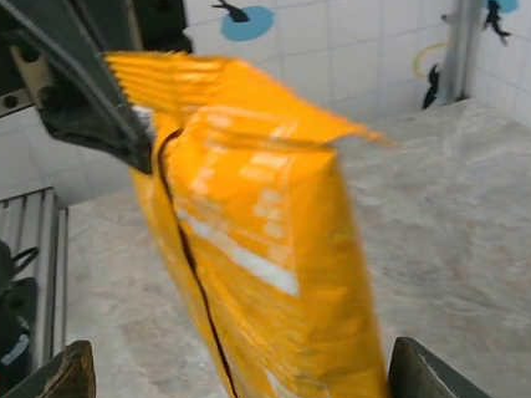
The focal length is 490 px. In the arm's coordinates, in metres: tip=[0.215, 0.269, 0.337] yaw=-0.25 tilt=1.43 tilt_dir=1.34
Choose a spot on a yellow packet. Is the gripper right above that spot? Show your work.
Yellow packet: pixel (245, 202)
Spot straight below the gripper: (242, 365)
Error right in the picture ~ 0.005 m
Error up in the picture ~ 0.003 m
Picture right, in the arm's axes = (cos(yaw), sin(yaw)) = (cos(-0.25), sin(-0.25)) = (0.969, -0.247)
Picture up, in the arm's axes = (-sin(yaw), cos(yaw)) = (0.247, 0.969)
Move = error right * picture right + error up * picture up = 0.005 * (0.969, -0.247) + 0.003 * (0.247, 0.969) = (0.006, 0.002) m
New position = tip + move = (0.215, 0.269) + (0.006, 0.002) = (0.221, 0.271) m
Length of the move = sqrt(0.006**2 + 0.002**2) = 0.006 m
Lined up (within 0.02 m)? 0.006 < 0.02, so yes
